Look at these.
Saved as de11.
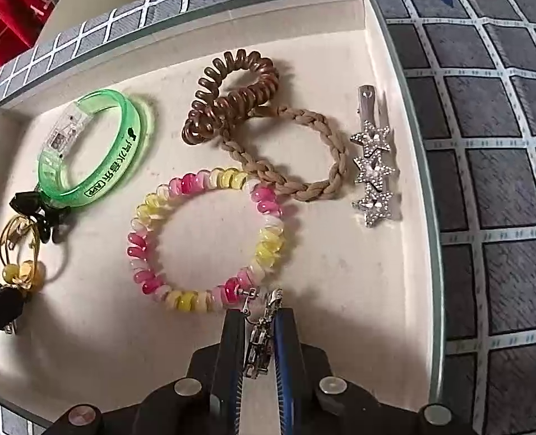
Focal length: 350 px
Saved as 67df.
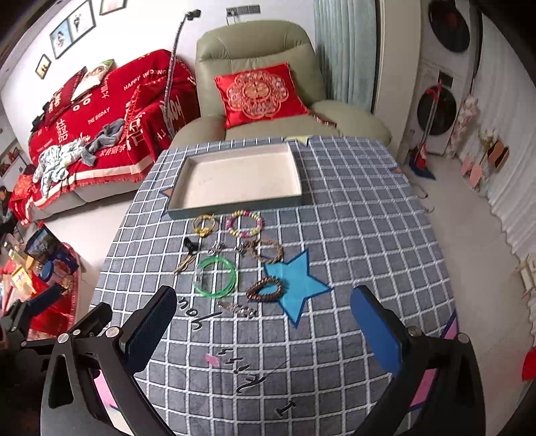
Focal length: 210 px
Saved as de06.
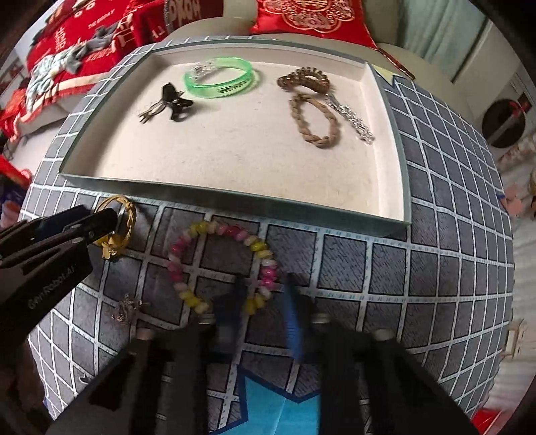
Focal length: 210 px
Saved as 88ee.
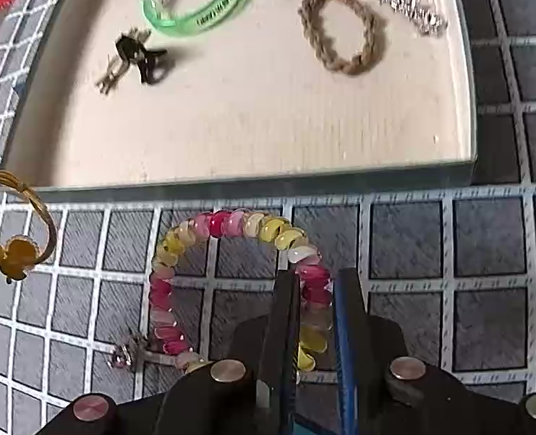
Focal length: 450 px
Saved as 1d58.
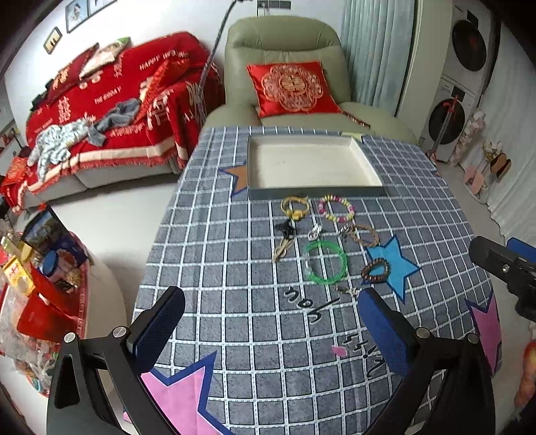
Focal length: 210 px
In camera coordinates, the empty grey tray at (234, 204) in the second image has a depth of 40.7 centimeters.
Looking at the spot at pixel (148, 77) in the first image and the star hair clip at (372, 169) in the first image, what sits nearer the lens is the star hair clip at (372, 169) in the first image.
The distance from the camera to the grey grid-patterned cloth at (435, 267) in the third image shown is 13.0 centimeters.
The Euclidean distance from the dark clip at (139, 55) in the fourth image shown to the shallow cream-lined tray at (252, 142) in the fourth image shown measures 10.1 centimeters.
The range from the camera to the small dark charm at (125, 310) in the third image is 11.7 centimeters.
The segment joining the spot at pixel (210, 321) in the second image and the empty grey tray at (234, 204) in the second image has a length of 22.7 centimeters.
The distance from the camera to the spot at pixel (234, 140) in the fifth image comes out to 54.5 centimeters.
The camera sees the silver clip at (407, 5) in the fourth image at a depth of 22.7 centimeters.
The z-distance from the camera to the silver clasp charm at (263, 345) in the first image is 12.5 centimeters.
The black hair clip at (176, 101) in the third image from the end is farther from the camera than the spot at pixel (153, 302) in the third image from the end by 2.8 centimeters.
